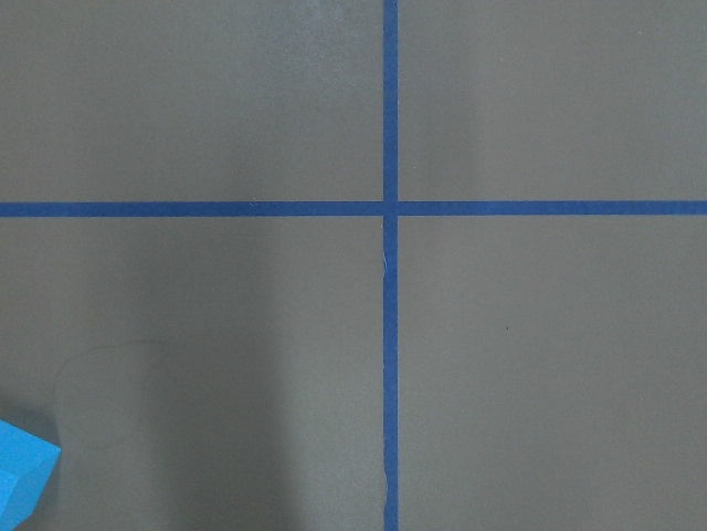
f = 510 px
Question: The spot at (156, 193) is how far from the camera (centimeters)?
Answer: 34.7

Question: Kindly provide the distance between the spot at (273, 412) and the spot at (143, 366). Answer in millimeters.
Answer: 94

